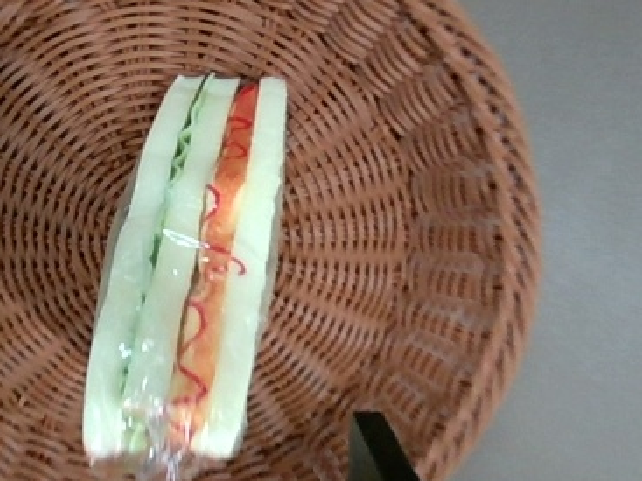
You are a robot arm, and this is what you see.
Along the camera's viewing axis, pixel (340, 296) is 30.8 cm out.
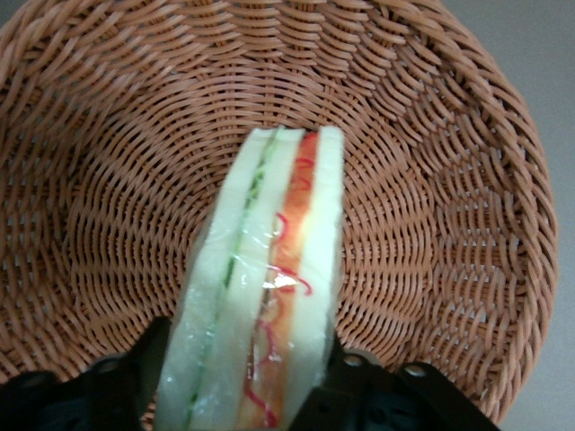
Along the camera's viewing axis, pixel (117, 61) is 16.9 cm out.
